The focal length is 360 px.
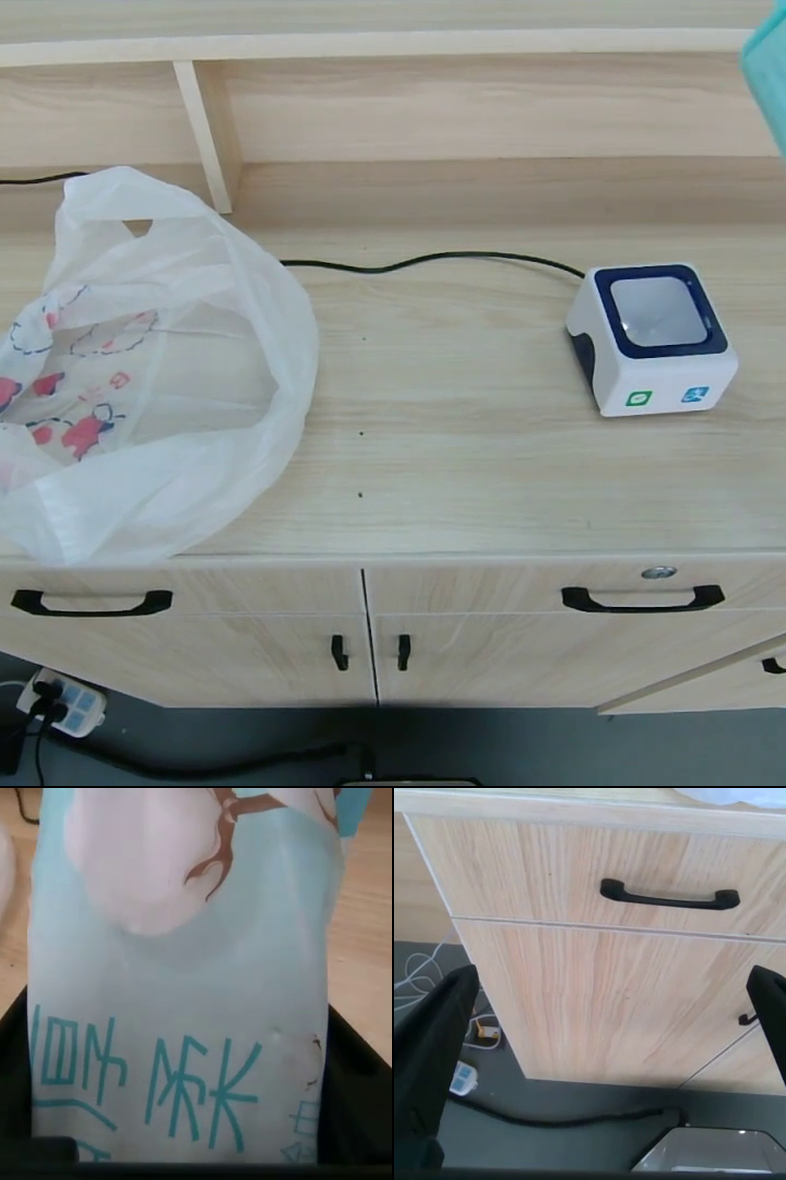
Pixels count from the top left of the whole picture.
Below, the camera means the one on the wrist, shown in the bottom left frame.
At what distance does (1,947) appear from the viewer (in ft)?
1.313

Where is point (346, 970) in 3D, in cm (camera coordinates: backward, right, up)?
(-33.7, 13.1, 1.2)

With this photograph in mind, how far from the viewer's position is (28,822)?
1.590ft

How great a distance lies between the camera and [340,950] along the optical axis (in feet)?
1.130

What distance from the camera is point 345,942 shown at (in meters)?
0.347

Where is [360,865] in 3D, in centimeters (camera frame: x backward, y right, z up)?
(-37.3, 15.9, 11.6)

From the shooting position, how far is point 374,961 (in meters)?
0.337

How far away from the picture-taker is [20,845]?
0.468 m

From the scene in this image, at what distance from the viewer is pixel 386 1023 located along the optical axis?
0.316 m

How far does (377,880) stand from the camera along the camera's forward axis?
0.366 metres
